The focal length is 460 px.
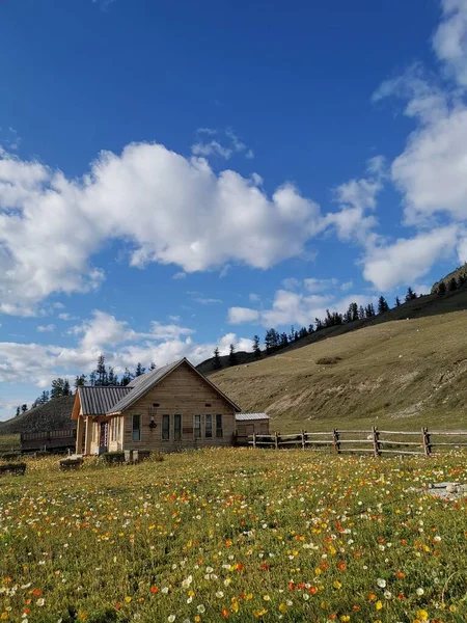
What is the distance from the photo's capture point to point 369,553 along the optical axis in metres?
6.95

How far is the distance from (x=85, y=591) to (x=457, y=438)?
33060mm

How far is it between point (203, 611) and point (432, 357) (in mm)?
63266

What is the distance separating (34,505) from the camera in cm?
1364

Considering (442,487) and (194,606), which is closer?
(194,606)

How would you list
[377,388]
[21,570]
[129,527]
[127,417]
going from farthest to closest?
[377,388] → [127,417] → [129,527] → [21,570]

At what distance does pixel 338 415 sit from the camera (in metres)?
59.8

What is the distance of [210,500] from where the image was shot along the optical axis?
40.3 feet

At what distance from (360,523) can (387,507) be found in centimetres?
121

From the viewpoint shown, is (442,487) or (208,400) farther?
(208,400)

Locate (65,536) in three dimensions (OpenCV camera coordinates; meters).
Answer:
(-3.58, 4.80, 9.87)

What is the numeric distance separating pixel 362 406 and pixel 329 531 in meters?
53.7

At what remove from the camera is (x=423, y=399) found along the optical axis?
2028 inches

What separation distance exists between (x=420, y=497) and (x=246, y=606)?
590 cm

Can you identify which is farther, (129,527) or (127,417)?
(127,417)

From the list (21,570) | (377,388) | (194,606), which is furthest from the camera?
(377,388)

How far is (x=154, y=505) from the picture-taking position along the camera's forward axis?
40.4 feet

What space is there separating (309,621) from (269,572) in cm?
151

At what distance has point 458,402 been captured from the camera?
1842 inches

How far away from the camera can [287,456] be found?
2641 cm

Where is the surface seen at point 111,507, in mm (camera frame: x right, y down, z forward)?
(-3302, 5297, 12500)

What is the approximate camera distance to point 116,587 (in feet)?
22.9

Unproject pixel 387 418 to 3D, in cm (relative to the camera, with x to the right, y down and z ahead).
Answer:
(1641, 1144, 4916)
